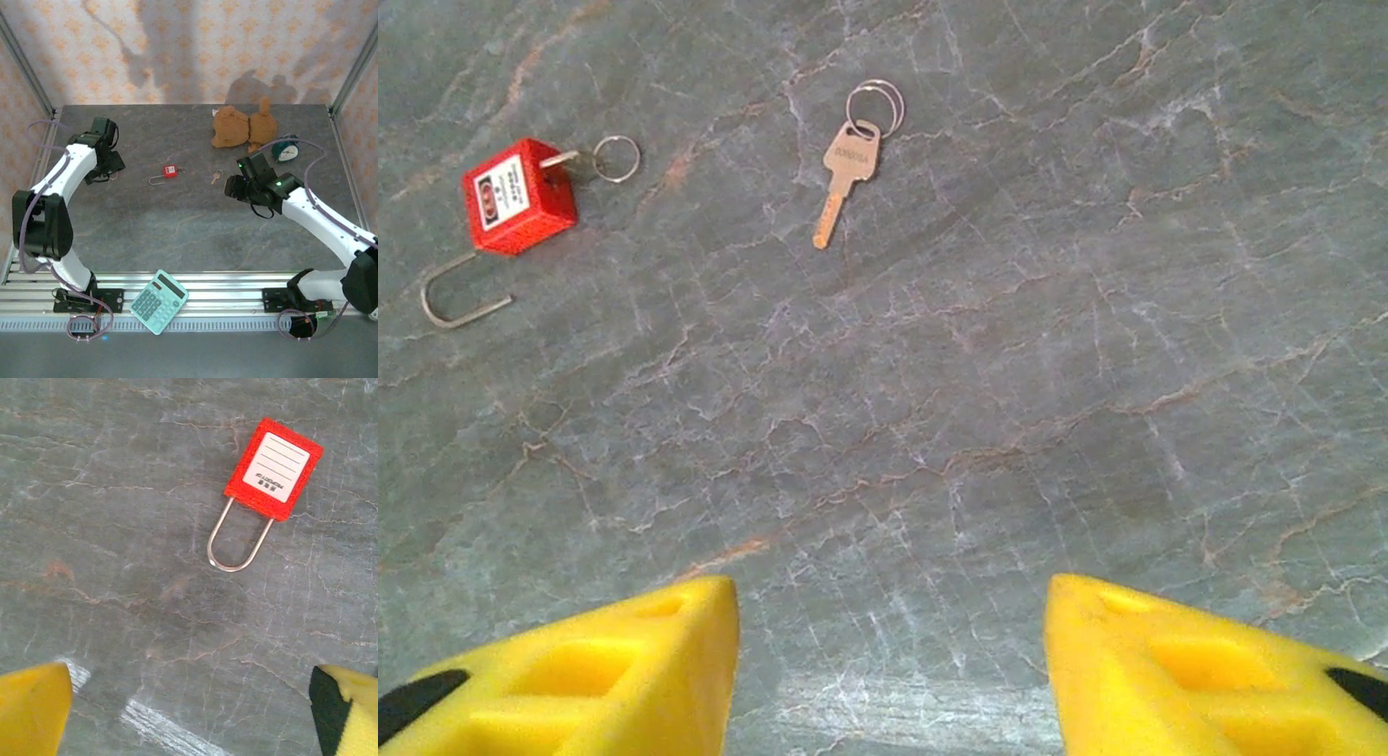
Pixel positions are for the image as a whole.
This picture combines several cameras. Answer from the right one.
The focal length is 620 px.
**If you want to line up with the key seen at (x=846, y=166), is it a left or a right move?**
left

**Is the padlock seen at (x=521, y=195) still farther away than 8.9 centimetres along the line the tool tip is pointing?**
yes

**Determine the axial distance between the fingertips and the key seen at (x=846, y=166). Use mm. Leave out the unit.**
188

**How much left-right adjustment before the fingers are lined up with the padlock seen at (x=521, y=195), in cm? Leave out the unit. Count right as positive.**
-16.6

